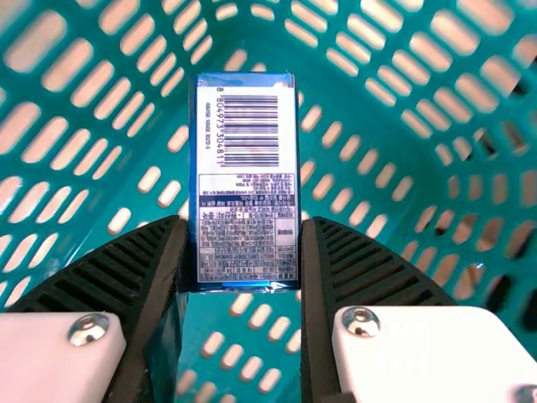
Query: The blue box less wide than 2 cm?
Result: Nope.
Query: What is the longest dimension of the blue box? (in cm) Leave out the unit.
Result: 7.7
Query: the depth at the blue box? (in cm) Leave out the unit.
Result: 11.7
